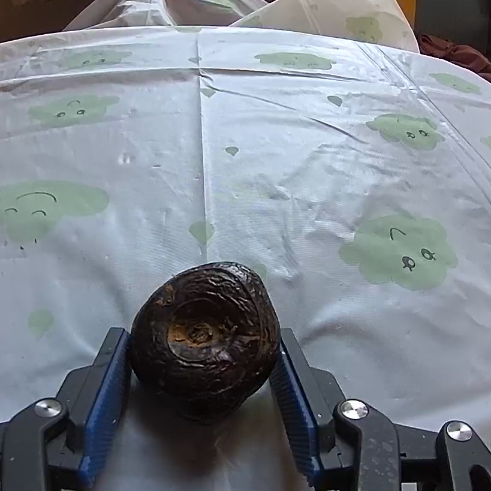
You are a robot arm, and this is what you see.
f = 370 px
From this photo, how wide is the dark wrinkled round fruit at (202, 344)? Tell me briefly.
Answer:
The dark wrinkled round fruit at (202, 344) has a width of 4.5 cm.
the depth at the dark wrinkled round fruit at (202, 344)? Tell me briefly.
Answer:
Along the camera's viewing axis, the dark wrinkled round fruit at (202, 344) is 9.9 cm out.
